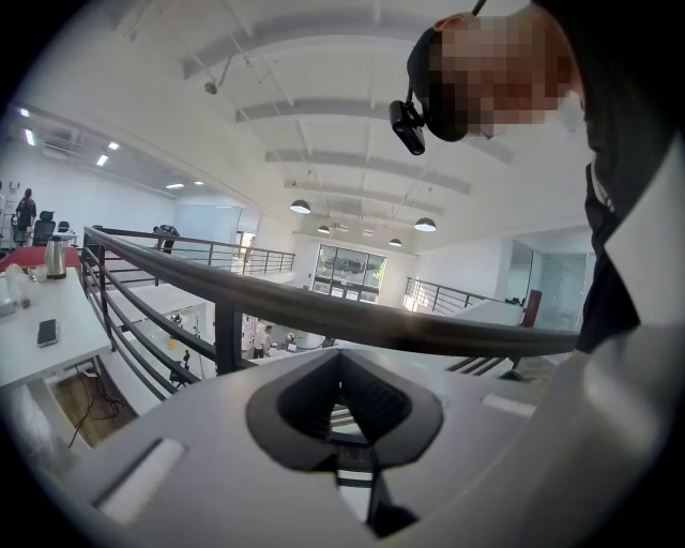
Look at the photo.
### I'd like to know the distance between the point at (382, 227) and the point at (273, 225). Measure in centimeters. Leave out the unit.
422.0

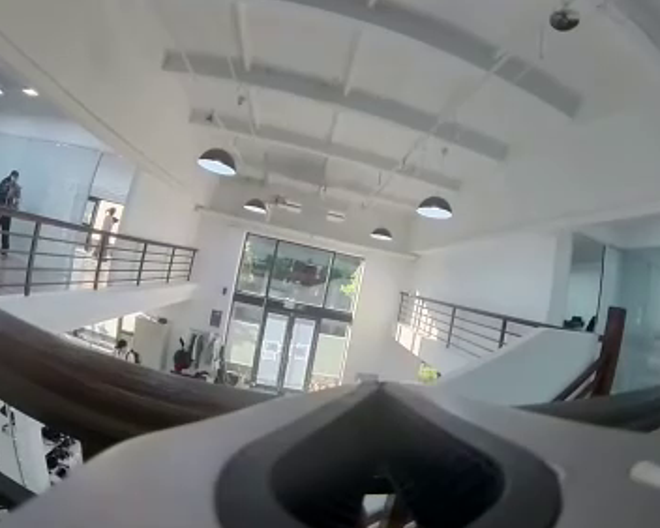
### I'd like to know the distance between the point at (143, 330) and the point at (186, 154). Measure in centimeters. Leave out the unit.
429.5

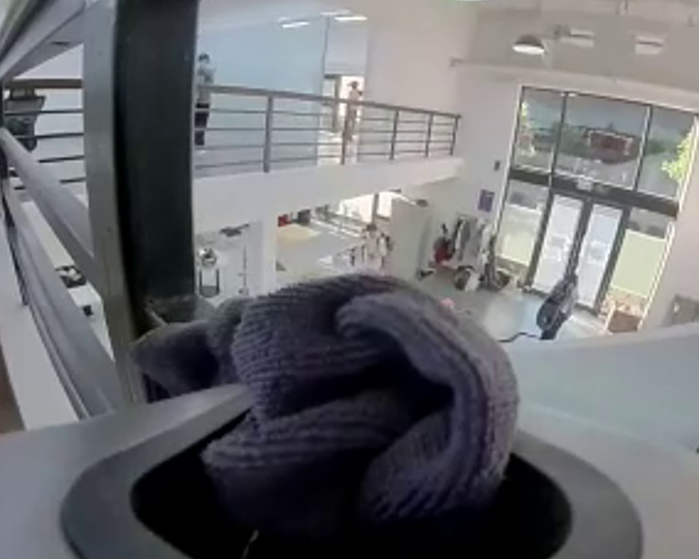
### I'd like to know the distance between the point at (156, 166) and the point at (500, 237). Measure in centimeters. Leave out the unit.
754.1

